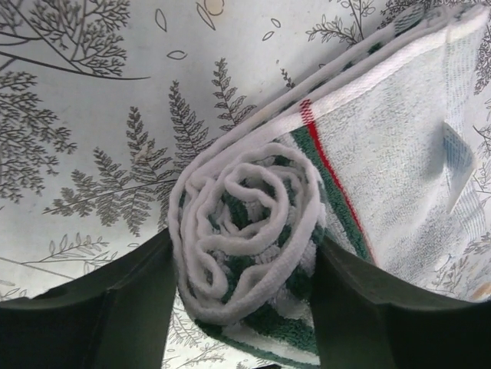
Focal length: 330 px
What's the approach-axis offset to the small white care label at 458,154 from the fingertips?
That'd be 6.5 cm.
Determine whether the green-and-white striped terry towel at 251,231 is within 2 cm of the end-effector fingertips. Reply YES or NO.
NO.
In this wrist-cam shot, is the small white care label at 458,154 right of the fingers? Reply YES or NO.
YES.
